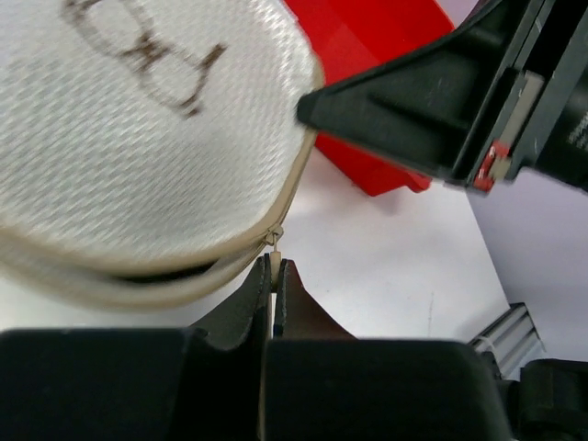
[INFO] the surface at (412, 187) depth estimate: 16.3 inches
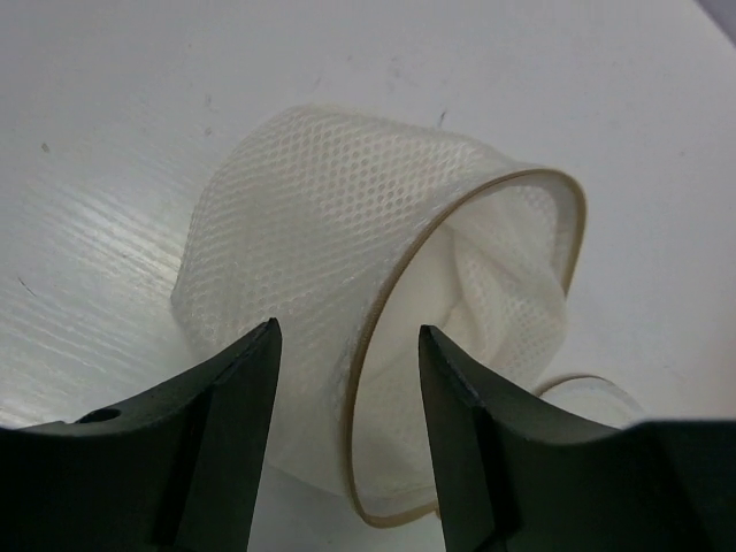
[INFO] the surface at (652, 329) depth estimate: 12.5 inches
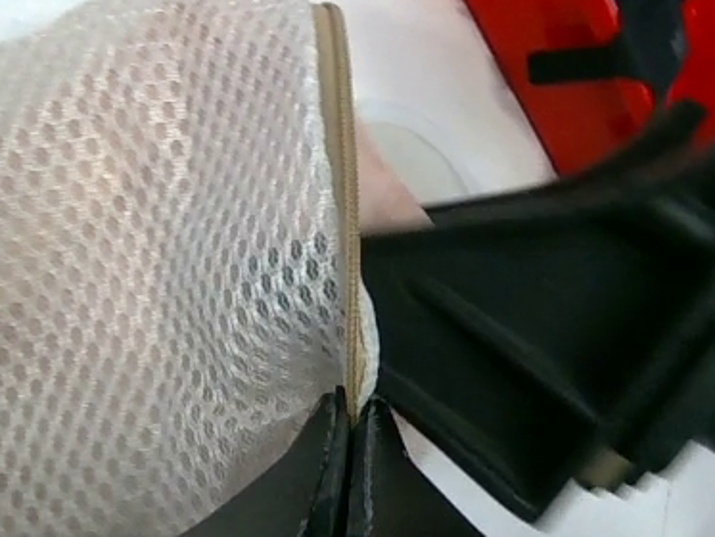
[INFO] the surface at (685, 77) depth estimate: 26.9 inches
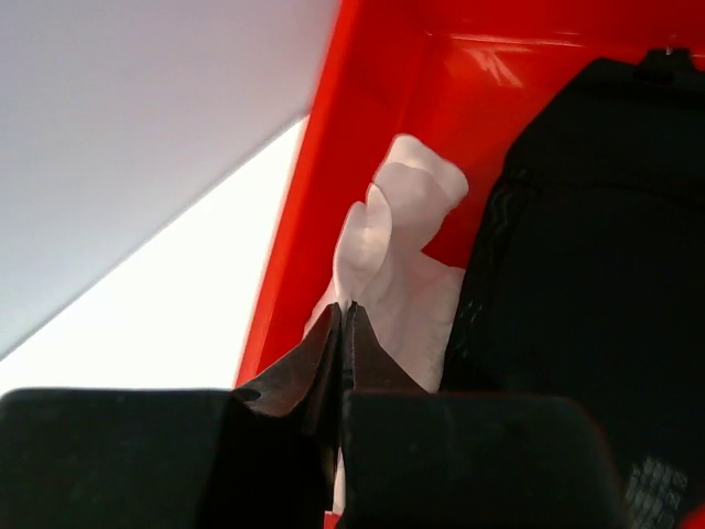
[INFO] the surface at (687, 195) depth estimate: 7.7 inches
